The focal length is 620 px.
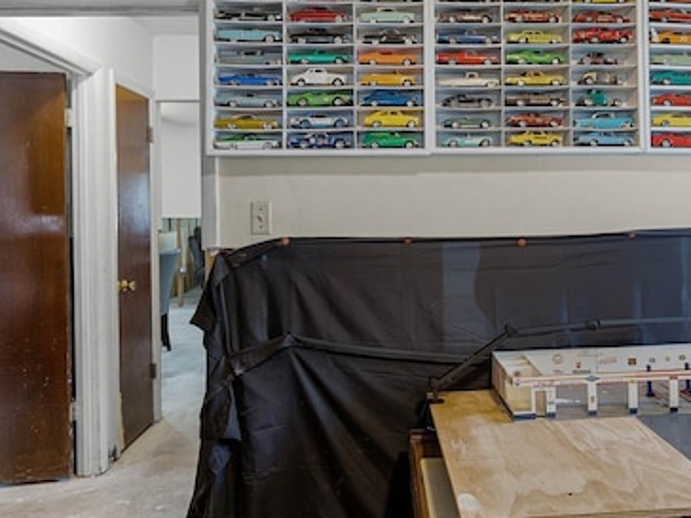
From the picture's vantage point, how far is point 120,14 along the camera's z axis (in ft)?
7.86

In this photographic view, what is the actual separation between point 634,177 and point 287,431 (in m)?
1.57

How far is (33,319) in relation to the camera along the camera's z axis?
318 centimetres

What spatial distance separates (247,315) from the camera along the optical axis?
222 cm

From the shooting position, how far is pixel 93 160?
324 cm

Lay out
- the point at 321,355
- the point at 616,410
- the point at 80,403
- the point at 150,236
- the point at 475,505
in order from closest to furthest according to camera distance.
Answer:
the point at 475,505 → the point at 616,410 → the point at 321,355 → the point at 80,403 → the point at 150,236

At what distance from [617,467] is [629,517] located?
0.21m

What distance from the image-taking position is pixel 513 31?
83.3 inches

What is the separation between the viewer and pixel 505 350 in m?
2.18

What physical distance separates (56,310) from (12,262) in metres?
0.30

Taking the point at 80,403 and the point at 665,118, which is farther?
the point at 80,403

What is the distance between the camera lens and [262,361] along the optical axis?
2178mm

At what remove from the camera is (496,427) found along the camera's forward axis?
178 centimetres

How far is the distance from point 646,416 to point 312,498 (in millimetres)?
1147

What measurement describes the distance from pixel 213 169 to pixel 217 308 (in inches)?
19.7

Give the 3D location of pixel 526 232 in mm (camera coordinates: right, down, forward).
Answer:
(679, -100, 2247)

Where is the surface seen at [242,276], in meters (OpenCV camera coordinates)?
(-0.35, 0.06, 2.21)

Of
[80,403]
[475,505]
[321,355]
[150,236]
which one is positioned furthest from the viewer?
[150,236]

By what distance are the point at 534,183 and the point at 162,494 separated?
2243 mm

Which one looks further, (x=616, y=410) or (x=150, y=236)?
(x=150, y=236)

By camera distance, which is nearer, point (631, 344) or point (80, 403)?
point (631, 344)

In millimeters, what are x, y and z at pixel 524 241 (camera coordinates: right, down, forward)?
(653, -63, 2187)

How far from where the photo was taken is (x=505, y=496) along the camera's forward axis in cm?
139
